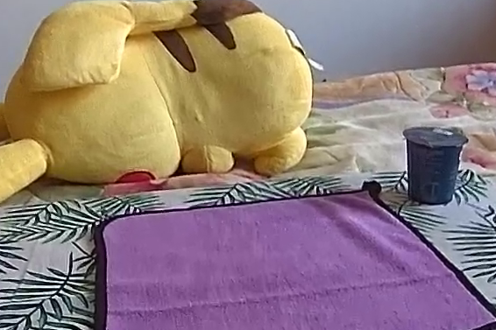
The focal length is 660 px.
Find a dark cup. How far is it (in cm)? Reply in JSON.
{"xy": [433, 147], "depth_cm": 58.0}
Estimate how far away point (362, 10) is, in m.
1.69
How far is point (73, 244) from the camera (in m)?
0.57
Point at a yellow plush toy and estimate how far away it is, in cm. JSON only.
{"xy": [116, 87], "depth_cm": 72.5}
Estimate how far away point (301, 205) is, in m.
0.61
